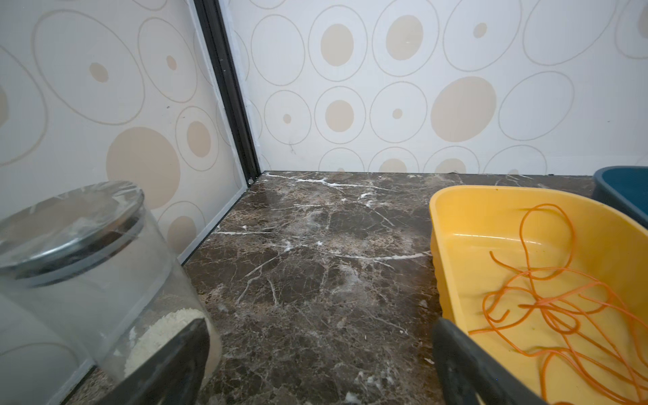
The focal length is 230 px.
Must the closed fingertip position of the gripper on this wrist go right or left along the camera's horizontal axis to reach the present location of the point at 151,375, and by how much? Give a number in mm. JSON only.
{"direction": "left", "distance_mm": 48}

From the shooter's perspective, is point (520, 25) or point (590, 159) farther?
point (590, 159)

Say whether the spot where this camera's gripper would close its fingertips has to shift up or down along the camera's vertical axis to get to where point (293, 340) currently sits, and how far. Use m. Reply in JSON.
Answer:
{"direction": "down", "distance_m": 0.068}

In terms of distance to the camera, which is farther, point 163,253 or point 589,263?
point 589,263

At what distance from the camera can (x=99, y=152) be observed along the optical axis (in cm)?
25.9

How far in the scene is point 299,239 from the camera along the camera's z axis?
0.32m

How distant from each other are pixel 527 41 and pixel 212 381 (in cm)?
57.1

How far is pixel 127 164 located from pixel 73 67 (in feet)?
0.34

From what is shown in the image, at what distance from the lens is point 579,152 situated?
1.320 ft

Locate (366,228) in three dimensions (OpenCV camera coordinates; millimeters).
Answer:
(63, 35, 321)

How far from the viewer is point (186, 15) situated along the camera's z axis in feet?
1.21

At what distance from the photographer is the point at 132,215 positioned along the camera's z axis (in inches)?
4.81

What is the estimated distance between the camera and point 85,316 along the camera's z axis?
0.12m

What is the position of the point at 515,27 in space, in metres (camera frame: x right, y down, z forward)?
(0.293, -0.247, 0.341)

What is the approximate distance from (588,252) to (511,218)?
0.07 metres

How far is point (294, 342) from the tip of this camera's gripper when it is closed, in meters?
0.14

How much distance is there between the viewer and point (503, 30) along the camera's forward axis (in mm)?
345

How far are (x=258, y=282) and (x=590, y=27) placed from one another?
22.23 inches

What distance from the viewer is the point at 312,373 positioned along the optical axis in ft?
0.61

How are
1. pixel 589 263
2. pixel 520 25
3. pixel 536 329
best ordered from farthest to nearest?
pixel 520 25 > pixel 589 263 > pixel 536 329

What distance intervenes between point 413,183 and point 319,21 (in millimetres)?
307

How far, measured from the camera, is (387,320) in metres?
0.21

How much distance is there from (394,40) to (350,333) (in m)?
0.41

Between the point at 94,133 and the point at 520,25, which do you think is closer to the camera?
the point at 94,133

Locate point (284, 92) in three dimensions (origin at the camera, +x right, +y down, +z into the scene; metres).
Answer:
(-0.074, -0.206, 0.456)

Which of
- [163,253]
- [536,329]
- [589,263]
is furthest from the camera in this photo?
[589,263]

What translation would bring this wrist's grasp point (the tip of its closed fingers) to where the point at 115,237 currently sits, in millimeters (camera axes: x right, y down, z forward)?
(-102, -34, 19)
